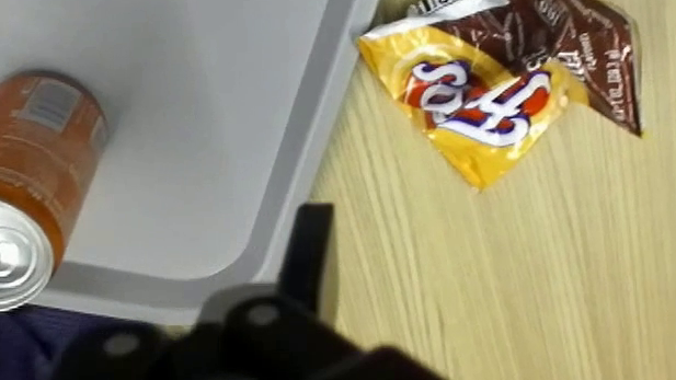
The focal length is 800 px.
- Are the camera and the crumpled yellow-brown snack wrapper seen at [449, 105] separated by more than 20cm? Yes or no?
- Yes.
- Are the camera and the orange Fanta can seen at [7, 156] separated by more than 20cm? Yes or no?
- Yes.
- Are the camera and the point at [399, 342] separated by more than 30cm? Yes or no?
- Yes.
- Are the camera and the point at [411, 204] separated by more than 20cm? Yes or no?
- Yes.
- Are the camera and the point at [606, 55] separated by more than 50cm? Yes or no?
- No.
